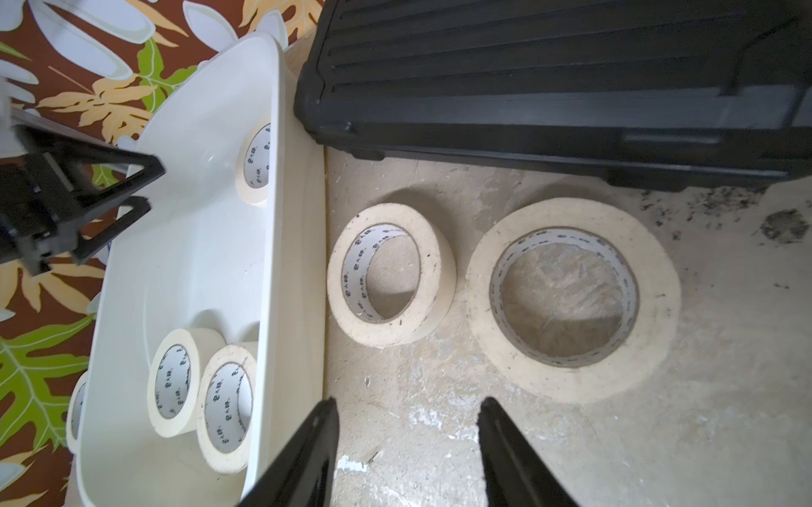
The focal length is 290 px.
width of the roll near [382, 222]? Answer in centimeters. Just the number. 11.8
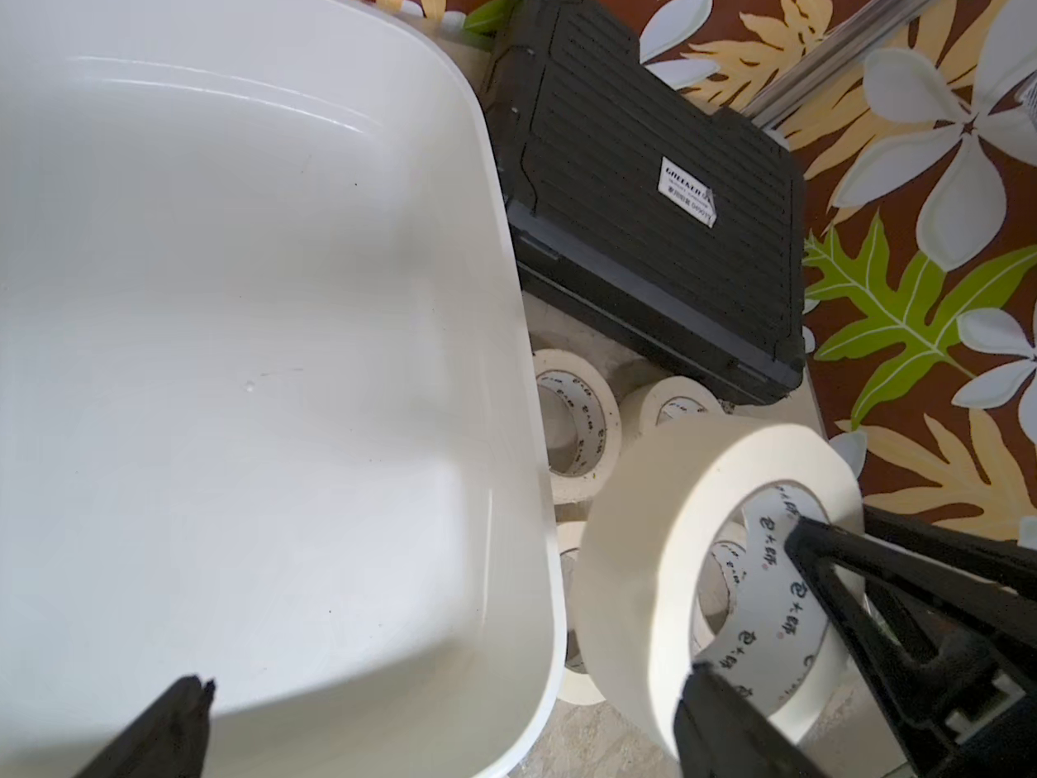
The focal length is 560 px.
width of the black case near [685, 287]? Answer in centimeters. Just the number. 36.3
